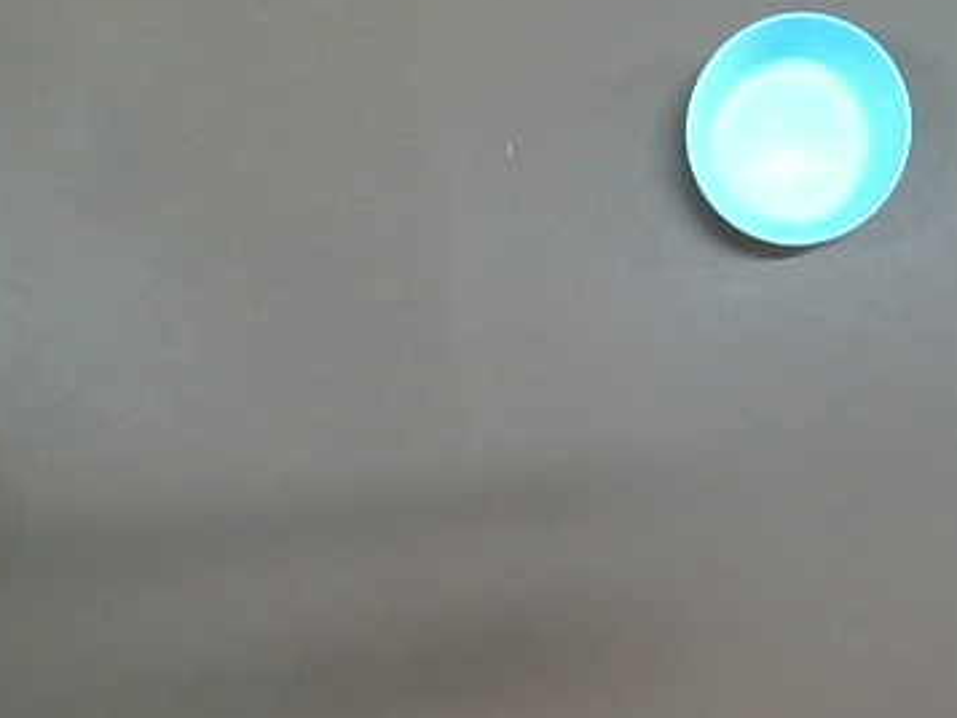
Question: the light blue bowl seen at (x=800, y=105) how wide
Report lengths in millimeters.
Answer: 122 mm

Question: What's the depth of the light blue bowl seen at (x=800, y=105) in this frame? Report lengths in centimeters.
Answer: 58.5 cm

